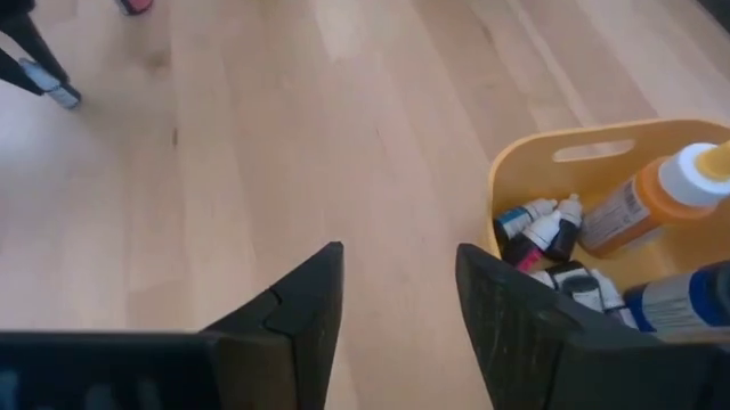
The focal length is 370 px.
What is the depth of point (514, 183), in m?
0.225
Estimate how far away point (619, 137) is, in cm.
20.2
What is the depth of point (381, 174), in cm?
28.4
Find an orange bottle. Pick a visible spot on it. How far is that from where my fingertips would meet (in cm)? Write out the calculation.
Where the fingertips would meet: pixel (399, 266), depth: about 10.9 cm
Orange bottle: pixel (673, 194), depth: about 17.5 cm
Forward = object depth - fingertip depth = 17.5 - 10.9 = 6.6 cm
Right of the fingertips: about 13.8 cm
Down from the fingertips: about -2.3 cm
Straight-line distance = sqrt(forward^2 + right^2 + down^2) = sqrt(6.6^2 + 13.8^2 + (-2.3)^2) = 15.5 cm
